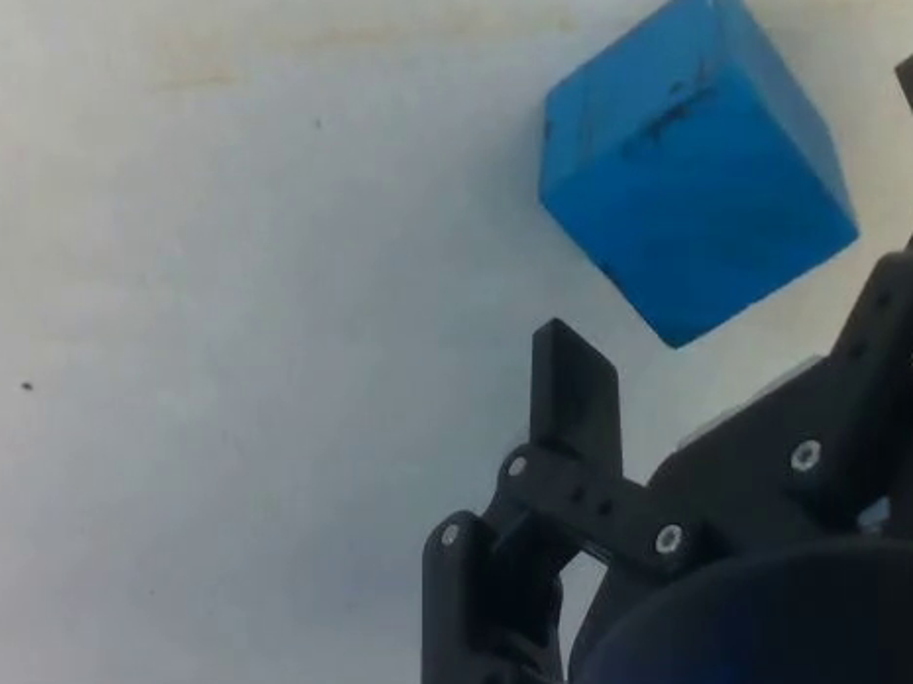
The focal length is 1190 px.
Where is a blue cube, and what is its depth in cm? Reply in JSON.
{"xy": [694, 187], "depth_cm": 23.7}
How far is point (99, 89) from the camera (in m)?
0.283
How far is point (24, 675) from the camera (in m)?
0.420
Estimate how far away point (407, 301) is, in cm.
31.9
